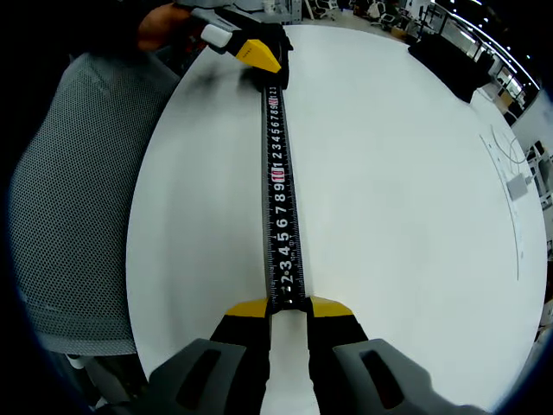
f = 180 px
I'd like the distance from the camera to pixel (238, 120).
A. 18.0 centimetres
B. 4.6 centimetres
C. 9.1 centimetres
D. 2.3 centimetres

A

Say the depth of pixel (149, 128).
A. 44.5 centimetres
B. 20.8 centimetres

B

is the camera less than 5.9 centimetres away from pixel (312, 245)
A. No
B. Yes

A

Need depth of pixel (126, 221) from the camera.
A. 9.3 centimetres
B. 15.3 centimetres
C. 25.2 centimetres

B

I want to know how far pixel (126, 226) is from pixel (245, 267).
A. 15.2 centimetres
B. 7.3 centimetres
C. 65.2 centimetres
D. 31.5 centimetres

A

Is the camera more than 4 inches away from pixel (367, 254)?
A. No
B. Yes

B

